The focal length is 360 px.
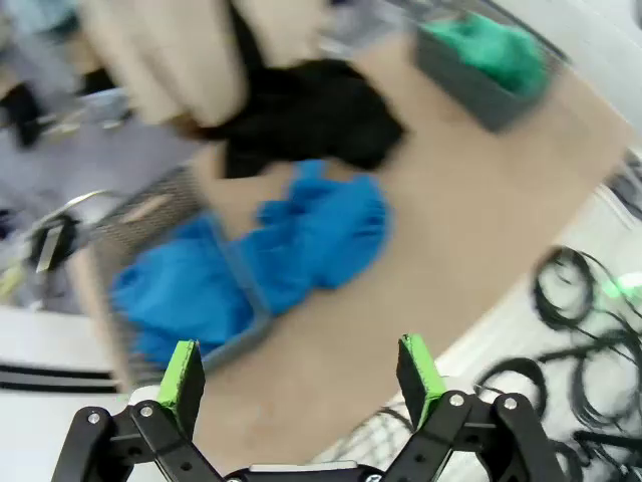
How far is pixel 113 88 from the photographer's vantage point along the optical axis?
180.5 centimetres

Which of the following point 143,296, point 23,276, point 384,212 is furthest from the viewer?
point 23,276

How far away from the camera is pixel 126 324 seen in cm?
50.9

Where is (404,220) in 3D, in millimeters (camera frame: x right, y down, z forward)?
(143, -38, 603)

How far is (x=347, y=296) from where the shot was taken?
0.572 m

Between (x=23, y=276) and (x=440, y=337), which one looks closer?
(x=440, y=337)

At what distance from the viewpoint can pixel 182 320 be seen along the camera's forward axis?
1.578ft

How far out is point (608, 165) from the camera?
583 mm

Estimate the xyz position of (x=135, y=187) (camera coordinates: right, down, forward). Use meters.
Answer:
(-0.994, -0.299, 1.780)

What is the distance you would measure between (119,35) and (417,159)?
25.36 inches

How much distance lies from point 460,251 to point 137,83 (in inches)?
29.56

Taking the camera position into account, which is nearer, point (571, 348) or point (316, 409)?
point (316, 409)

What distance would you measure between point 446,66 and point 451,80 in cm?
3.3

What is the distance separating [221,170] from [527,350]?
70.9 cm

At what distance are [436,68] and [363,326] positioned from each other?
0.520 metres

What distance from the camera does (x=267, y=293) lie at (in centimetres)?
53.0

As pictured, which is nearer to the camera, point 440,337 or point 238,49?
point 440,337

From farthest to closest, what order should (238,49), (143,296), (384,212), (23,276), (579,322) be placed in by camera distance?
(23,276)
(238,49)
(579,322)
(384,212)
(143,296)

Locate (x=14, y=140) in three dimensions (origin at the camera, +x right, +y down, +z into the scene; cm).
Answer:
(-260.2, -87.4, 221.1)

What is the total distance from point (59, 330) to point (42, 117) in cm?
198.2

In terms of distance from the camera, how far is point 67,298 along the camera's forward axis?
1628 millimetres

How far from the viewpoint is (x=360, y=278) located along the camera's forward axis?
57.9 cm

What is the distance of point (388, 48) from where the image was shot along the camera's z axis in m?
0.751
